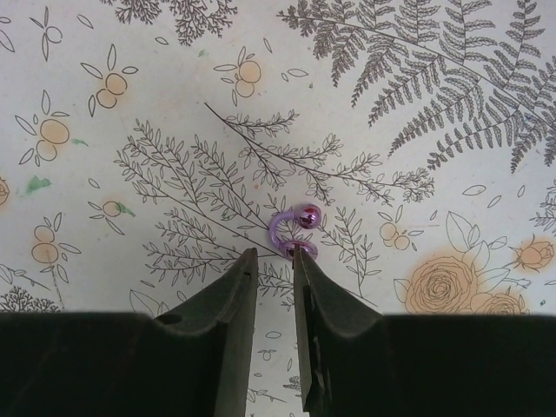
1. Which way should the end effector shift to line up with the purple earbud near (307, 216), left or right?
The answer is right.
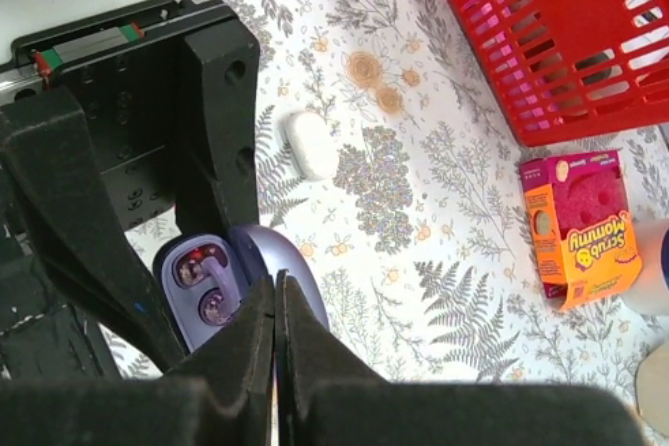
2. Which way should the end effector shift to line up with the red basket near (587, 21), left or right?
The answer is right.
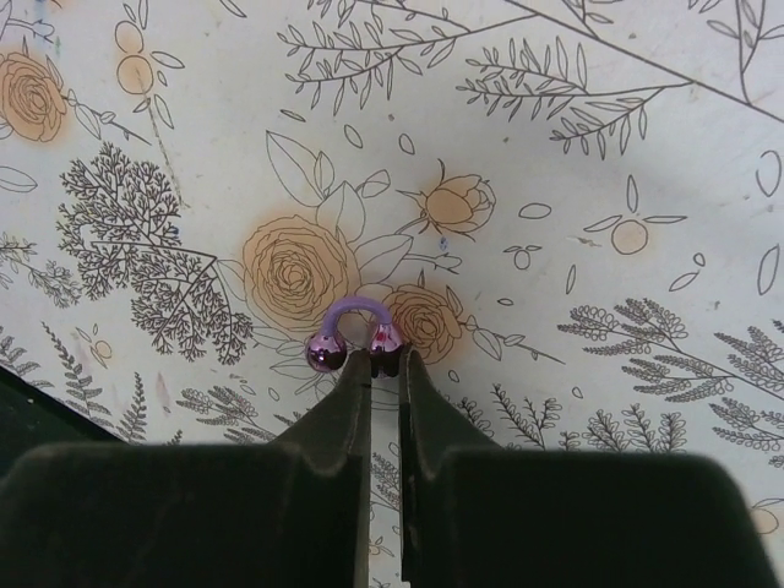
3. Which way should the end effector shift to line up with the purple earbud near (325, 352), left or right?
The answer is left.
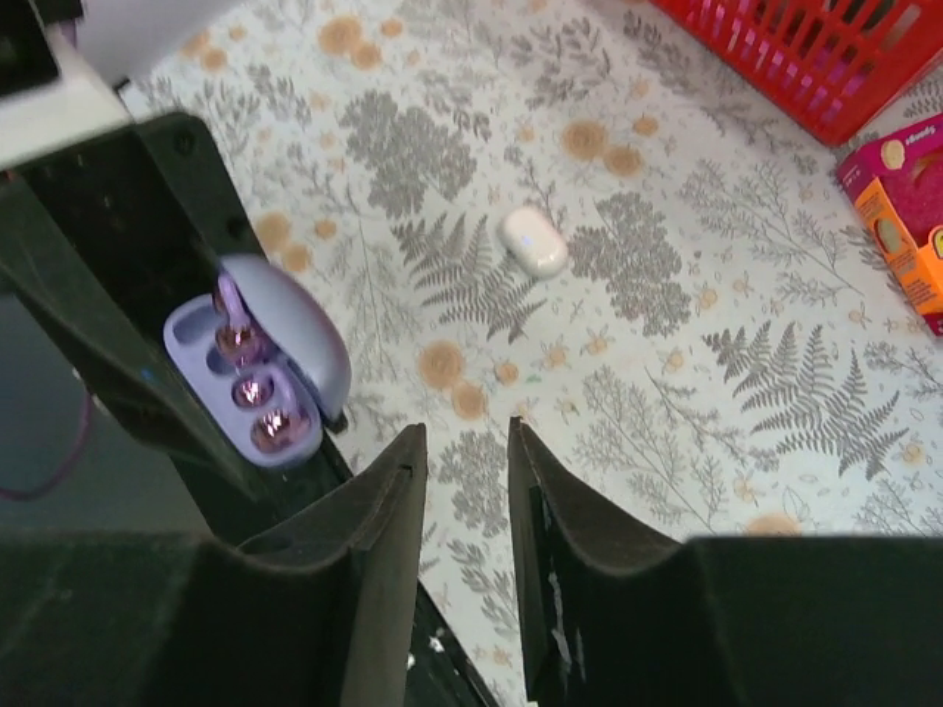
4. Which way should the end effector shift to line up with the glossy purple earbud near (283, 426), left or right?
The answer is left.
